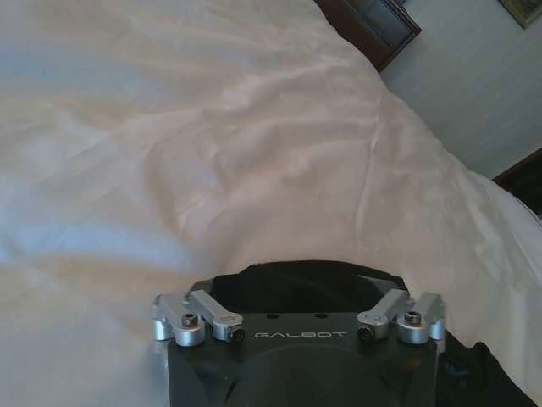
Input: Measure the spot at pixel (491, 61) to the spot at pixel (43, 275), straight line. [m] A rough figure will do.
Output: A string stretched from the spot at pixel (491, 61) to the spot at pixel (43, 275) would measure 3.48 meters.
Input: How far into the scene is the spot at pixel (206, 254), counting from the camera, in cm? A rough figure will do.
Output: In this image, the depth of the spot at pixel (206, 254) is roughly 21 centimeters.
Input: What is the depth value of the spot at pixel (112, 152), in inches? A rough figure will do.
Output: The camera sees the spot at pixel (112, 152) at a depth of 8 inches.
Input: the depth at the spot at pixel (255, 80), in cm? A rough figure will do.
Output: Relative to the camera, the spot at pixel (255, 80) sits at a depth of 43 centimeters.
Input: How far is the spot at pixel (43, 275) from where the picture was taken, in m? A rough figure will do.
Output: The spot at pixel (43, 275) appears at a camera distance of 0.15 meters.
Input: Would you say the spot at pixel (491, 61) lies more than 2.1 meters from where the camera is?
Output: Yep.
